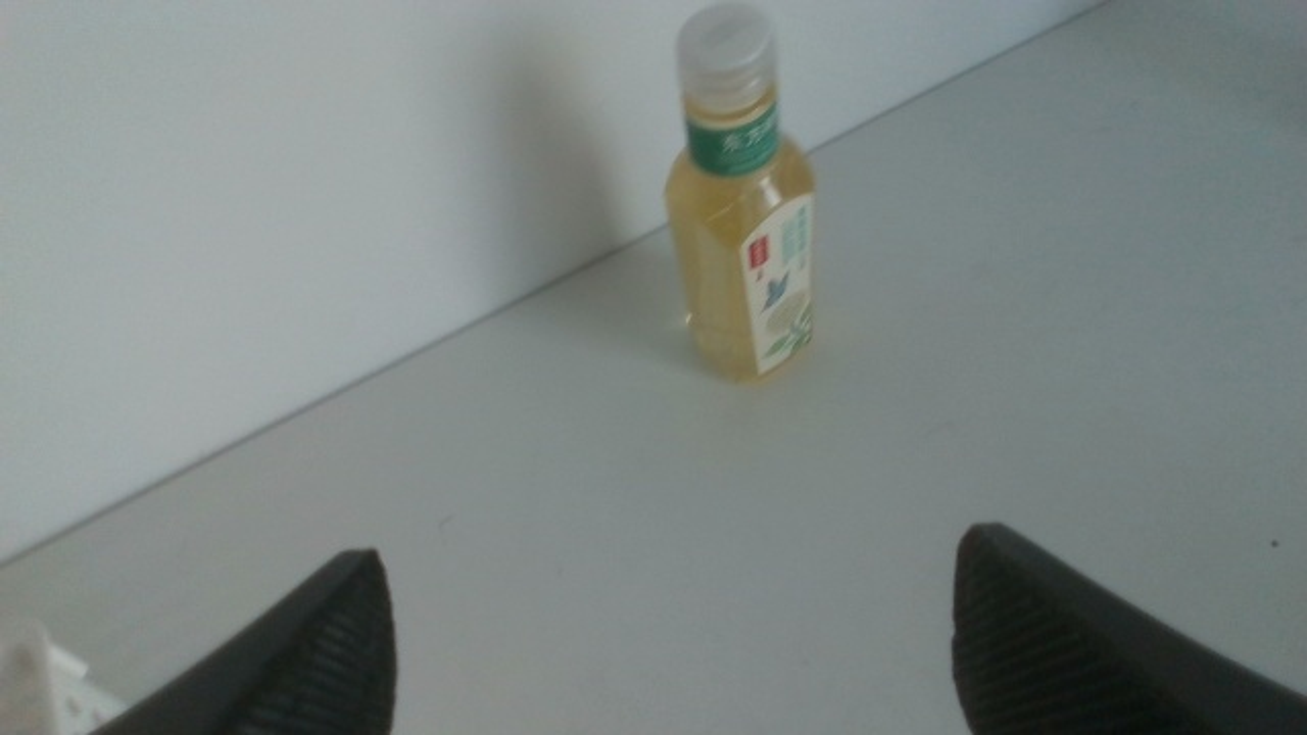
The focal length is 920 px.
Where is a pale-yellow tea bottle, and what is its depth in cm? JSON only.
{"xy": [748, 205], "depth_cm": 40.4}
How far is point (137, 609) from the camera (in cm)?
50.7
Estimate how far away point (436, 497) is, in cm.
51.2
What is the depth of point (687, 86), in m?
0.371
